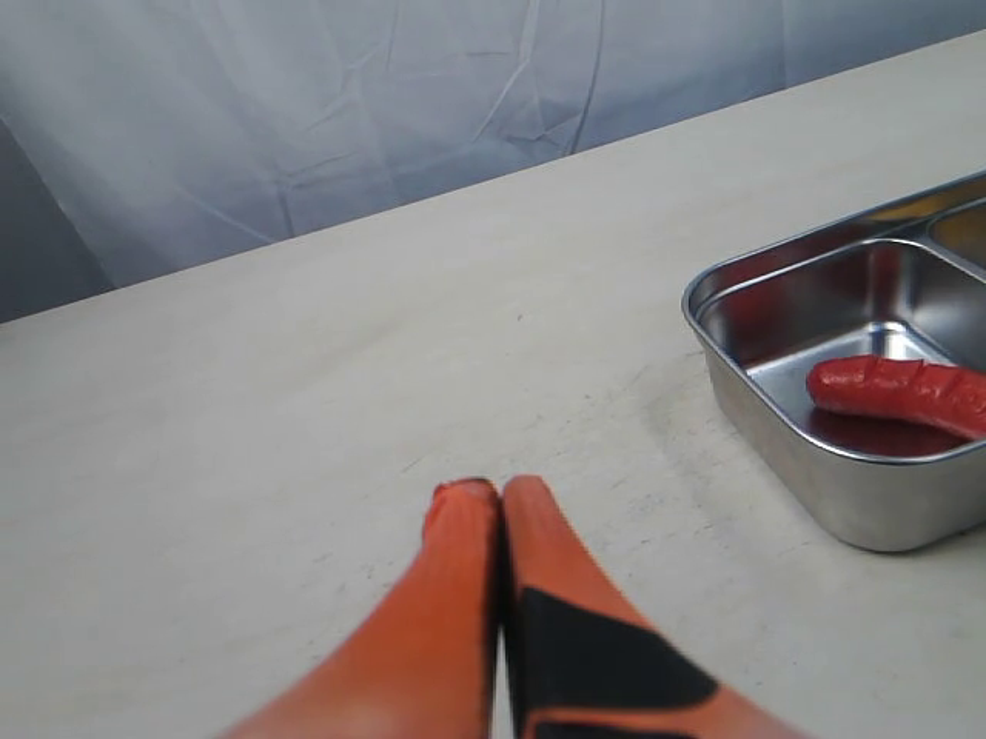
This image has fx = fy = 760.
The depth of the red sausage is 13 inches.
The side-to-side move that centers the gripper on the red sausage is 7 inches right.
